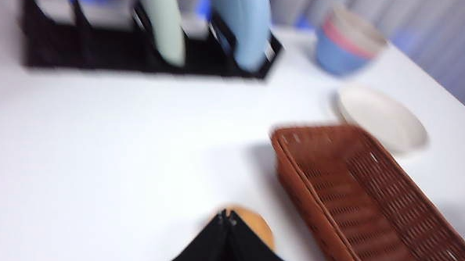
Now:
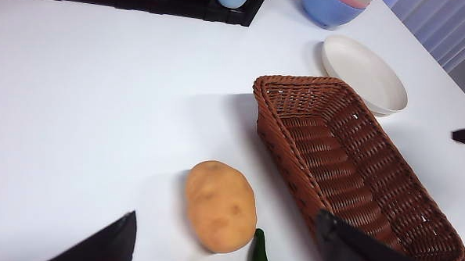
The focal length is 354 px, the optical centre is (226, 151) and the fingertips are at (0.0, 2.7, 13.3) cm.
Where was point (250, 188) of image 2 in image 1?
[268, 229]
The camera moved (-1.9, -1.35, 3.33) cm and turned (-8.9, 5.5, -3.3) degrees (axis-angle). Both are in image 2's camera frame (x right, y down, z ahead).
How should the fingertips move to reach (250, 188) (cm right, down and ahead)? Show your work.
Match in image 1: (268, 229)
Lens distortion: small
Without the rotation = (268, 229) rotated by (8.9, -5.5, 3.3) degrees = (230, 174)
Parallax in x = 230 − 250 = -20 px
Pixels from centre = 230 − 226 = 4 px
Depth = (focal length × move right − pixels from centre × move ahead) / parallax = (354 × (-1.9) − 4 × 3.33) / (-20) = (-672.6 − 13.32) / (-20) = -685.92 / (-20) = 34.3 cm
Right of the camera = (x − centre x) × depth / focal length = (250 − 226) × 34.3 / 354 = 2.3 cm
Down from the camera = (y − centre y) × depth / focal length = (188 − 151) × 34.3 / 354 = 3.6 cm
From the fingertips = (right, down, depth) − fingertips = (2.3, 3.6, 34.3) − (0.0, 2.7, 13.3) = (2.3, 0.9, 21.0) cm
Between the fingers? no
